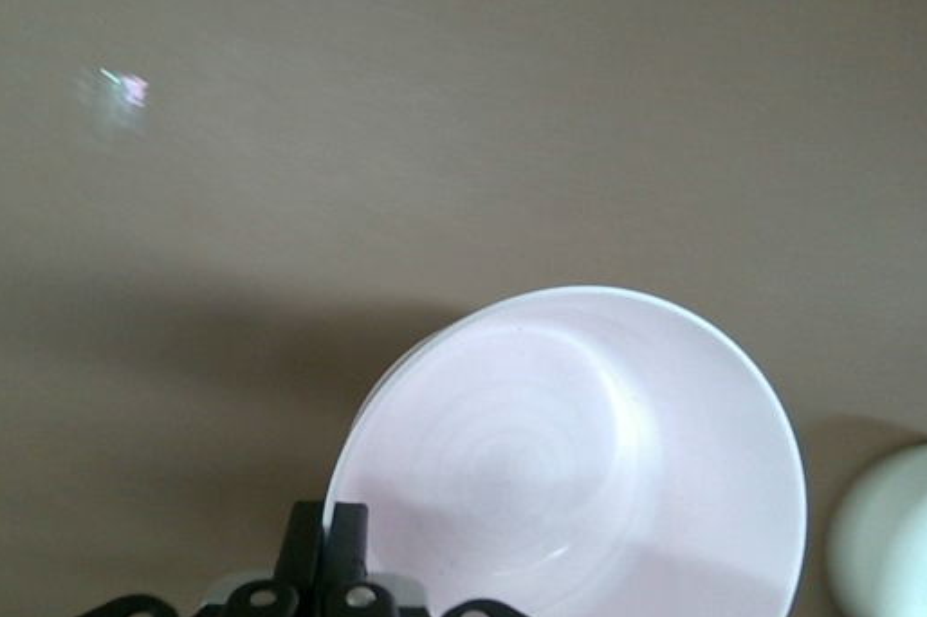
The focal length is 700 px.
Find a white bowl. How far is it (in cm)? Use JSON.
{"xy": [576, 457], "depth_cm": 18.8}
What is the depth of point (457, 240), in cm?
29.3
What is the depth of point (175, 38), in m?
0.275
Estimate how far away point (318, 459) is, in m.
0.296
